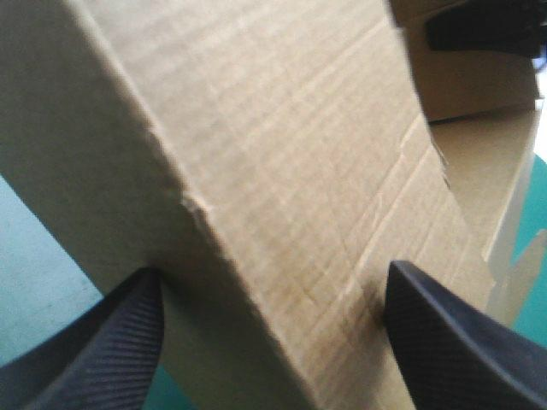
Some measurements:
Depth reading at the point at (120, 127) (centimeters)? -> 9.1
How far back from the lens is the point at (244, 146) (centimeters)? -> 10.2
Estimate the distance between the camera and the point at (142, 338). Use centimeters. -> 10.2
